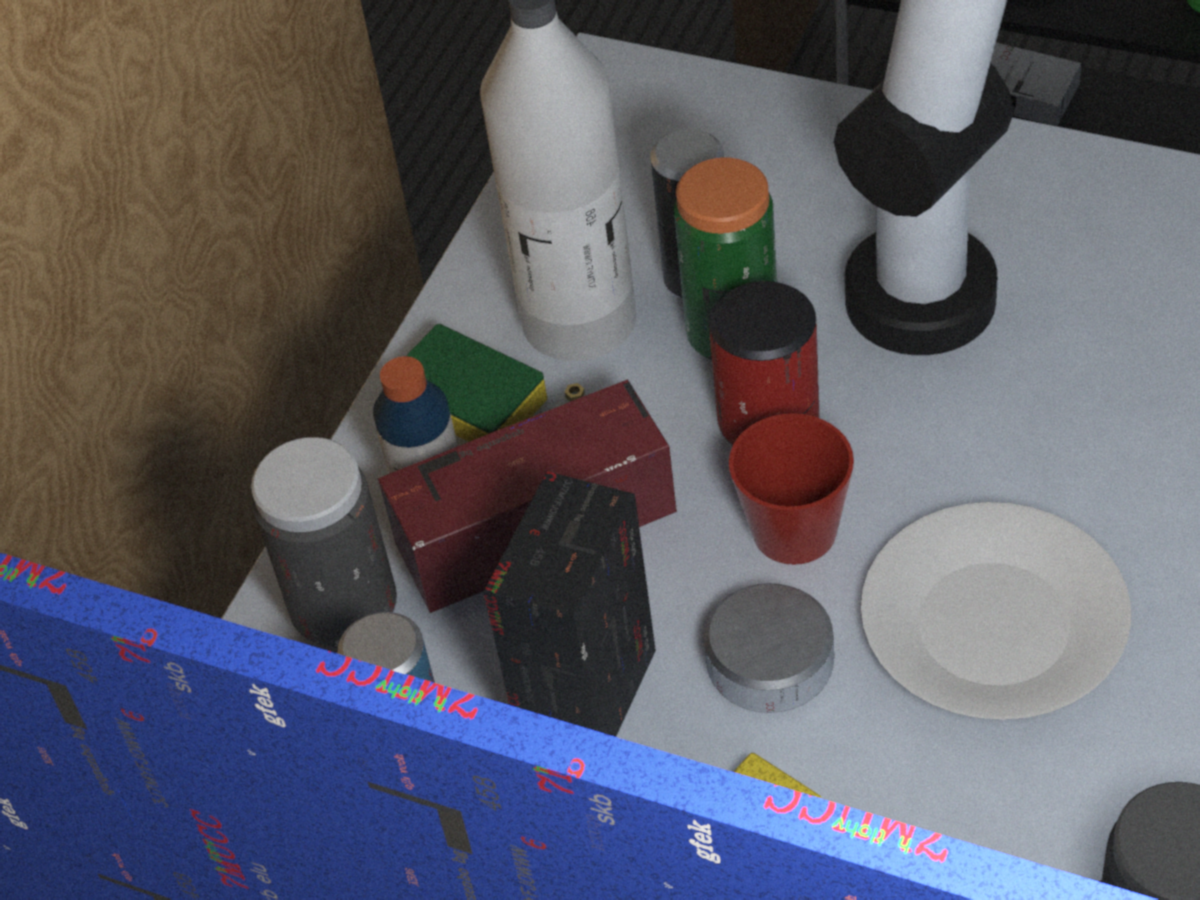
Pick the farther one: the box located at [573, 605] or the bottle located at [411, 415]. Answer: The bottle
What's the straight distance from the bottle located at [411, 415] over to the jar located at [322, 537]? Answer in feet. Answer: 0.4 feet
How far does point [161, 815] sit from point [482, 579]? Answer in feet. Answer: 2.0 feet
